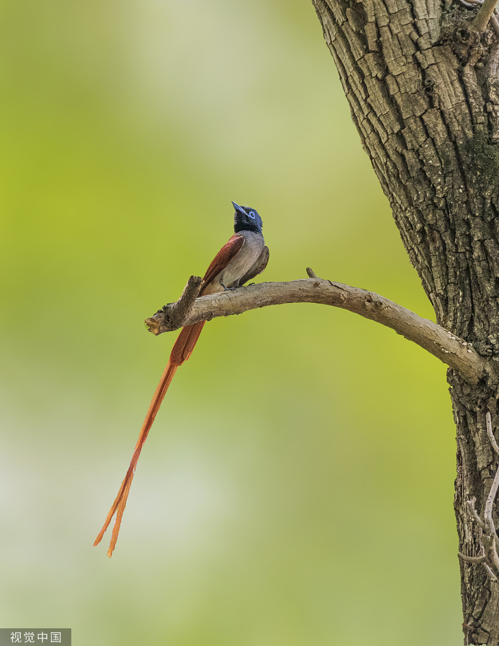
Q1. What does the bird at pixel <215, 281> measure lengthwise?
A. 157 millimetres B. 250 millimetres C. 400 millimetres D. 98 millimetres
A1. C. 400 millimetres

Q2. Depth to the bird at pixel <215, 281>, please.
A. 806 millimetres B. 409 millimetres
A2. A. 806 millimetres

